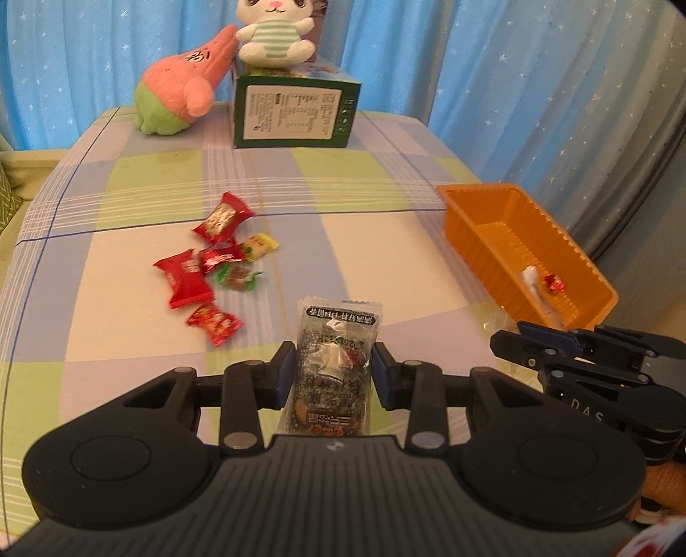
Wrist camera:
- Estimate the camera's range to the spot at pixel (399, 71).
1: 2102 mm
2: 733 mm
3: 1241 mm
- 2: 733 mm
- How much farther than the spot at pixel (248, 119) is the spot at pixel (407, 39) from the camera?
1: 98 mm
2: 47 mm
3: 202 mm
- 3: 202 mm
- For the spot at pixel (544, 157) and the spot at pixel (511, 53), whose distance to the camera is larger?
1: the spot at pixel (511, 53)
2: the spot at pixel (544, 157)
- 2: the spot at pixel (544, 157)
